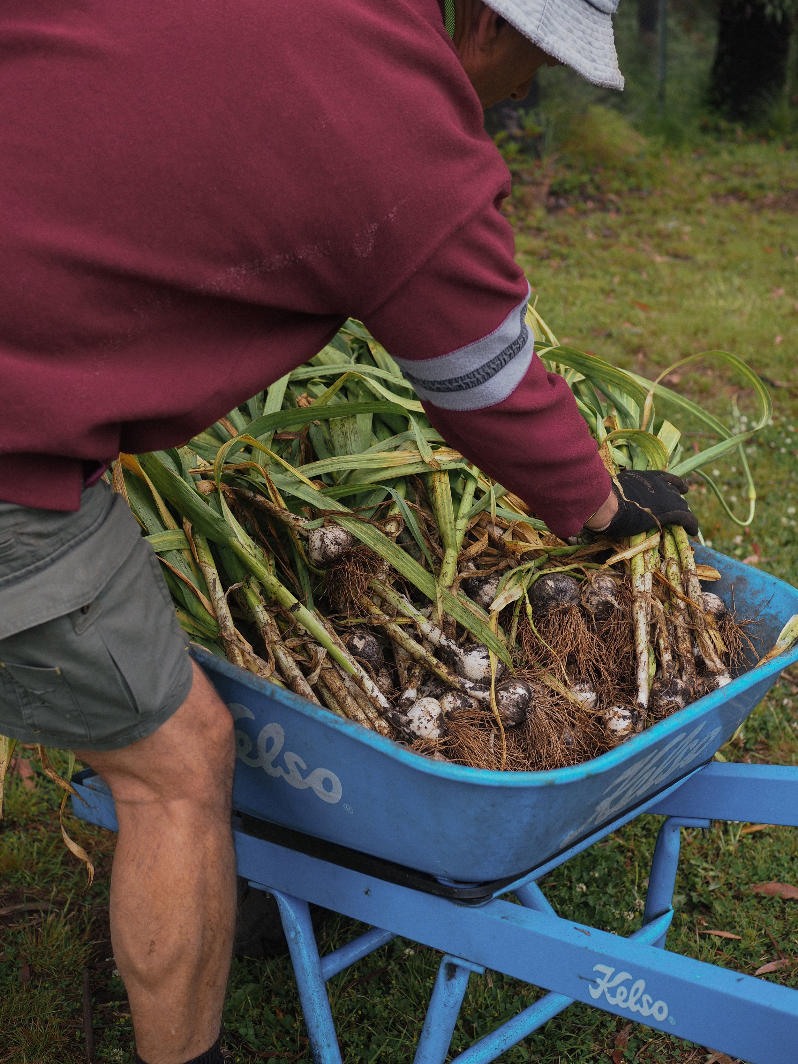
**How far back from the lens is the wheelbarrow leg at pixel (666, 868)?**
6.4 feet

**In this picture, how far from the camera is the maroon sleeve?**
5.1 feet

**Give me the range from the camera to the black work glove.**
6.3 feet

